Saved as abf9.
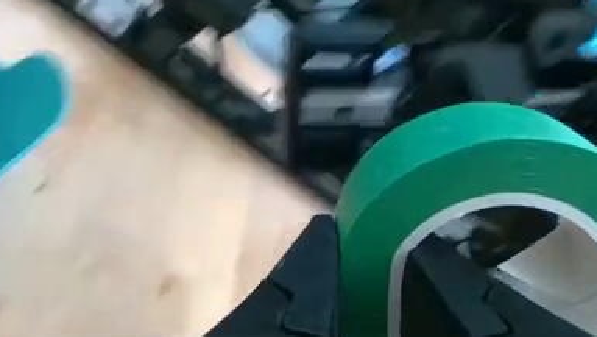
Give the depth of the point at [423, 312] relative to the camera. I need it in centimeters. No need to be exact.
8 centimeters
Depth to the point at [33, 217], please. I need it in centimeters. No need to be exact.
39 centimeters
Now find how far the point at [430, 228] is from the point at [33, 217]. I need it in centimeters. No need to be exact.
38 centimeters
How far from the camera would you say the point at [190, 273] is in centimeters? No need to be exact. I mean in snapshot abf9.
48 centimeters
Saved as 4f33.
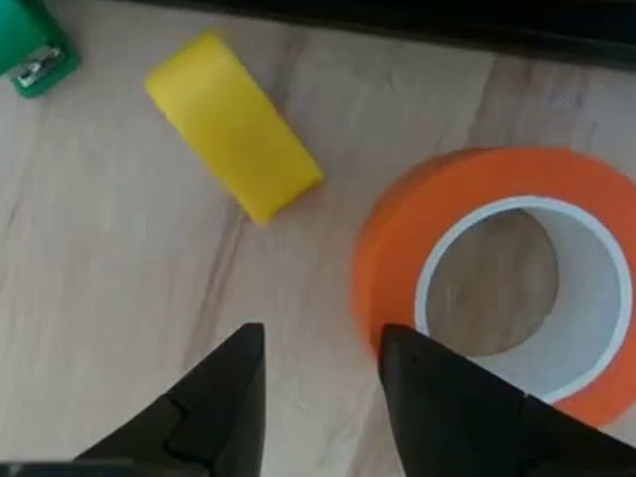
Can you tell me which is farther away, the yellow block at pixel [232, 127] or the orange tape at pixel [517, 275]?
the orange tape
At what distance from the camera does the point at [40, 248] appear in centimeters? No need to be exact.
12 centimeters
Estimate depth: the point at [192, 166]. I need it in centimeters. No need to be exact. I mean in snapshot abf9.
55 centimeters
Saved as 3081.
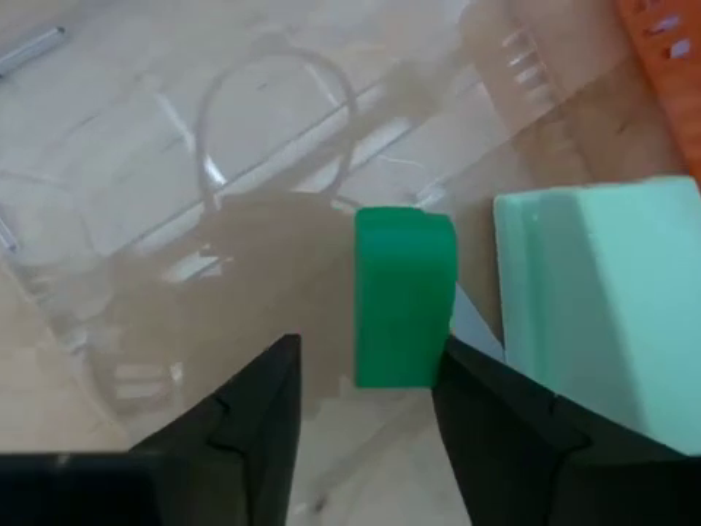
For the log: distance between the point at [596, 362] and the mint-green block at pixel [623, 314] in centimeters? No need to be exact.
1 centimeter
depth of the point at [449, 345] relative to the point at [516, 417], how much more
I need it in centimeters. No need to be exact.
3 centimeters
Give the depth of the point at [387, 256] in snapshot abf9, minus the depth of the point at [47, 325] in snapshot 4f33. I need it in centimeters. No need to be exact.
-3 centimeters
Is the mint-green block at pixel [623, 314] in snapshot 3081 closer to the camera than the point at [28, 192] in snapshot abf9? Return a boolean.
true
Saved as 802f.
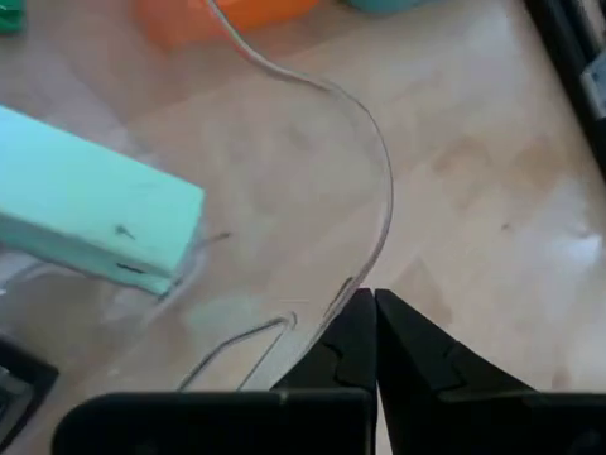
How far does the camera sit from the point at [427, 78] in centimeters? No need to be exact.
28 centimeters
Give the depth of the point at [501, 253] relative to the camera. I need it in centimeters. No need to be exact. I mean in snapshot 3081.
12 centimeters
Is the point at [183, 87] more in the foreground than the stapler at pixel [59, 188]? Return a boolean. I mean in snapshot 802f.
false
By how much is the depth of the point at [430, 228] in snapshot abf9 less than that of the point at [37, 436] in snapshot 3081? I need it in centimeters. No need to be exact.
2 centimeters
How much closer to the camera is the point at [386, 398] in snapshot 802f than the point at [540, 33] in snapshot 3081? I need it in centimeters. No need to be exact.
5 centimeters
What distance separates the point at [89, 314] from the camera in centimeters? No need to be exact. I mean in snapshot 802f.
16 centimeters
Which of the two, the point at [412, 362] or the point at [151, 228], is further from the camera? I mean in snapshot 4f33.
the point at [151, 228]
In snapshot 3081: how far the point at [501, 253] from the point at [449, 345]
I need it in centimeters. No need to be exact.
4 centimeters
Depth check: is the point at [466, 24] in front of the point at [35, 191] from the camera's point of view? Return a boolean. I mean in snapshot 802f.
false
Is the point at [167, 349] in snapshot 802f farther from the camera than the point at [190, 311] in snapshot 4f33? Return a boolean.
true
